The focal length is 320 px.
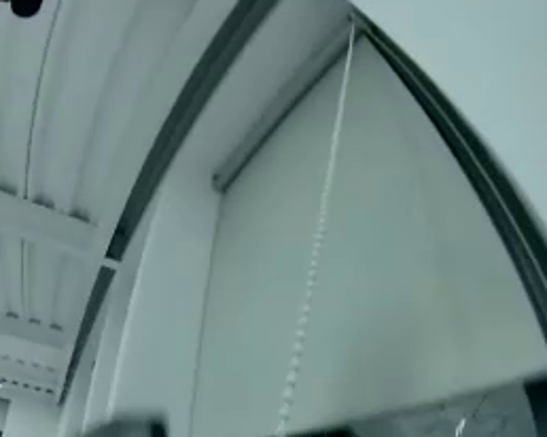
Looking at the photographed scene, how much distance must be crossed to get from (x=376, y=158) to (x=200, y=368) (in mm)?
663

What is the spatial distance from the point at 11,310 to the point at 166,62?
3099 mm

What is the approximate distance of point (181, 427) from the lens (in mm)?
638

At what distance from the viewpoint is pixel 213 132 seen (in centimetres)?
119.3

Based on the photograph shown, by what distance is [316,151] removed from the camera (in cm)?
79.3

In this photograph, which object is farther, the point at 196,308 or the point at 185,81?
the point at 185,81

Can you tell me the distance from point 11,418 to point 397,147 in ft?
23.767

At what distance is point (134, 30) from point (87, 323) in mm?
2410

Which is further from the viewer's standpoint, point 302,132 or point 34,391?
point 34,391

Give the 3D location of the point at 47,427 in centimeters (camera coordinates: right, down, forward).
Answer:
(-432.5, 365.0, 436.9)

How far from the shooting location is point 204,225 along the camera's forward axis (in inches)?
44.05

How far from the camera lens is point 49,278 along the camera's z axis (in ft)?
7.594

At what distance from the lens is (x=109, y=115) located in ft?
4.744

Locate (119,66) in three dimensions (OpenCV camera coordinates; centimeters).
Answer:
(-63.3, -66.7, 129.1)

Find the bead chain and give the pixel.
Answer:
(310, 300)

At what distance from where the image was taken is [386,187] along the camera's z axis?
52.7 centimetres

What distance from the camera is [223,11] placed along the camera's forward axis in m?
0.995

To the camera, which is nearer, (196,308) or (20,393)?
(196,308)
